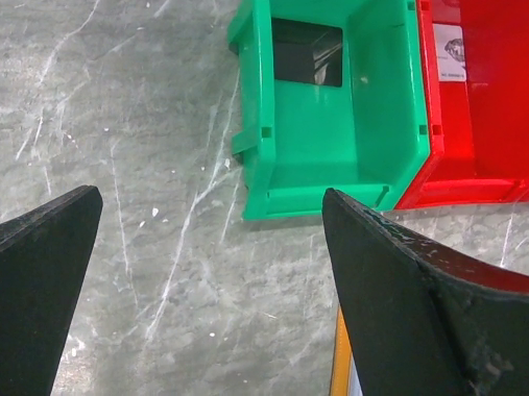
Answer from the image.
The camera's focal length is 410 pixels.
Left or right: where is the green bin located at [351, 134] relative to the jaws?
right

Give the depth of the green bin relative to the camera. Answer in cm. Round it. Leave out the unit.
35

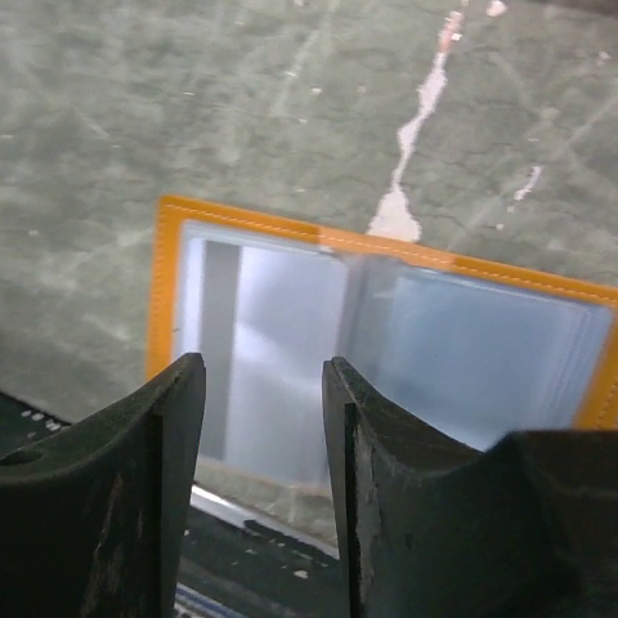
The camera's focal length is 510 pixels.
Left or right: where is the card holder located at [488, 348] relative to the jaws?
right

Give the depth of the card holder located at [488, 348] relative to the camera. Answer in cm. Round it. Leave out the unit.
15

